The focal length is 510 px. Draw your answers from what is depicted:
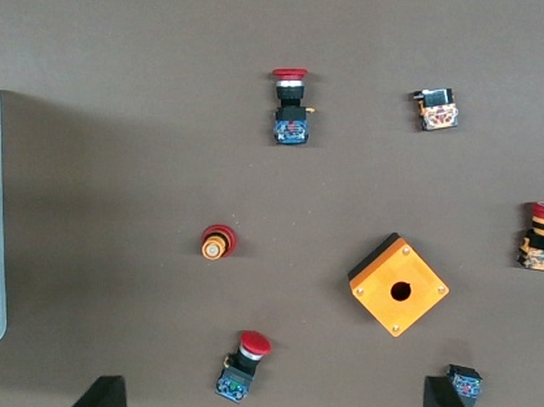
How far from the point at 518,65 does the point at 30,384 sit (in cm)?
67.7

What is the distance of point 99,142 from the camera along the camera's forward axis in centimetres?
57.6

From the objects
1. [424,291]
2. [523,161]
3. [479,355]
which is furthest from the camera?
[479,355]

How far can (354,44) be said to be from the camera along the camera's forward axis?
1.781ft

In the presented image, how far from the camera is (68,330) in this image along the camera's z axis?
61.1 cm

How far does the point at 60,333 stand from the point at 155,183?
21.5 centimetres

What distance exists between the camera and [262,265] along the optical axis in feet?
1.921

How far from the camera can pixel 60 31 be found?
0.561 meters

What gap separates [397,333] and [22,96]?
0.478 meters

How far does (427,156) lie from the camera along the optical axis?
0.555 metres

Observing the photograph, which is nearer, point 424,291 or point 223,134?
point 424,291

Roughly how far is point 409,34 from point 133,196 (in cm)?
35.2

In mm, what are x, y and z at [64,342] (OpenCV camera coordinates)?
(-245, 166, 613)

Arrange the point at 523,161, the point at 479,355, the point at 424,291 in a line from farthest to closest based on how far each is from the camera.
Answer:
the point at 479,355 → the point at 523,161 → the point at 424,291

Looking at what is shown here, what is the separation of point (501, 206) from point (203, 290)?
0.358 metres

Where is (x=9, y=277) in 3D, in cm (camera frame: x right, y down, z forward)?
(-30.1, 8.6, 60.5)

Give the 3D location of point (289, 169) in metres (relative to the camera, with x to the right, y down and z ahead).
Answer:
(0.021, -0.037, 0.567)

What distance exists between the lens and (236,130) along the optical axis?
0.564m

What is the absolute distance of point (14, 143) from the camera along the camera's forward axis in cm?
58.1

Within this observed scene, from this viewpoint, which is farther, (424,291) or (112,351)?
(112,351)

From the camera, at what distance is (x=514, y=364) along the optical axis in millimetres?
586

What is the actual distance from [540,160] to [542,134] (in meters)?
0.029
